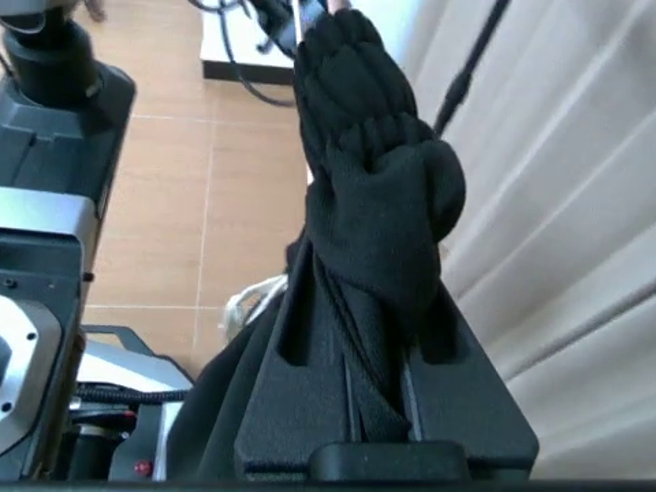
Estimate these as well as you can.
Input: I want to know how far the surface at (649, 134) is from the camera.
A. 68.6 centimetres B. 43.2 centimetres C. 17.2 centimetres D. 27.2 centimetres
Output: A
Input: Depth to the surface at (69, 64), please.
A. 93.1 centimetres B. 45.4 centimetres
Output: B
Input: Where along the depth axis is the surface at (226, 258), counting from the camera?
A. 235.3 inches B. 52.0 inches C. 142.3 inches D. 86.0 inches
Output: B
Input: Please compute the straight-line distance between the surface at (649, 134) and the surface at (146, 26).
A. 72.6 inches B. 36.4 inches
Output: A
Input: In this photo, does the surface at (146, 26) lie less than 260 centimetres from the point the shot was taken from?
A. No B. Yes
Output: B
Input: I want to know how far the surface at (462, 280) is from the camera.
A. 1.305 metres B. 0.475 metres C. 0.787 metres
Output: A
